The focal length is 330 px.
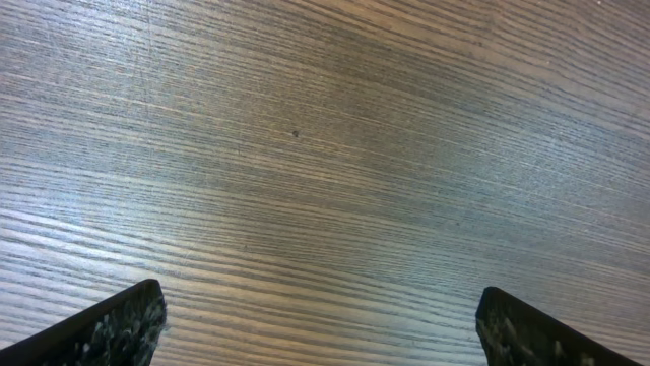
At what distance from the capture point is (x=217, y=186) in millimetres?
160

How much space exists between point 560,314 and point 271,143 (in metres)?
0.23

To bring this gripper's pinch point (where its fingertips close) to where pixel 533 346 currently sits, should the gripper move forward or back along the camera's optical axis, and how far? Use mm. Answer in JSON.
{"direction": "back", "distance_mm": 24}

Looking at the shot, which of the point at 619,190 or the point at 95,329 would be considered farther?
the point at 619,190

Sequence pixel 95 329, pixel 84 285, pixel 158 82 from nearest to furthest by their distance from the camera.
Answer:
pixel 95 329, pixel 158 82, pixel 84 285

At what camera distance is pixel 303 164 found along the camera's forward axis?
0.16 m

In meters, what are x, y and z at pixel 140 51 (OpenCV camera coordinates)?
(-0.077, -0.055, 0.135)

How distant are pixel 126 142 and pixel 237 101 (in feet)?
0.17

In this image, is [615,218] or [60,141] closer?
[60,141]

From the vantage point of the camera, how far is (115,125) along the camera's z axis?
0.471 feet

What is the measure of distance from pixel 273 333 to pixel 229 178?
10.0cm

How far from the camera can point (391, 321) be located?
20.5 centimetres

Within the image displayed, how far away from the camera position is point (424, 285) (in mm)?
199

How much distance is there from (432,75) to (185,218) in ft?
0.45

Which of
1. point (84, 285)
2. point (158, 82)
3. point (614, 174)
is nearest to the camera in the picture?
point (158, 82)

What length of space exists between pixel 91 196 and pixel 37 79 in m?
0.05

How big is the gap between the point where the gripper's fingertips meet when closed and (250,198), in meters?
0.08

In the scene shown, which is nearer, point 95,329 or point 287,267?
point 95,329

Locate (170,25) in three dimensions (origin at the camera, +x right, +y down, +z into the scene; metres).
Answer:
(-0.064, -0.065, 0.134)

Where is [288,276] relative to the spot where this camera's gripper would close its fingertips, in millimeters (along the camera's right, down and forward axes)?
(-20, 17, 88)

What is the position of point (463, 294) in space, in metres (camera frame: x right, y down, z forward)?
(0.087, 0.070, 0.206)

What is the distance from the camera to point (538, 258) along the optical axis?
8.09 inches

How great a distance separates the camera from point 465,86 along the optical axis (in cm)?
16.1

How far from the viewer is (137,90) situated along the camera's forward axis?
0.459 ft

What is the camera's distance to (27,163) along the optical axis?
14.3 cm

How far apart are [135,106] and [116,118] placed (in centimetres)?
1.0

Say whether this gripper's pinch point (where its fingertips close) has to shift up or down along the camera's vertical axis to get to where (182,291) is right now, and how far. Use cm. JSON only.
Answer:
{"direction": "down", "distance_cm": 2.4}
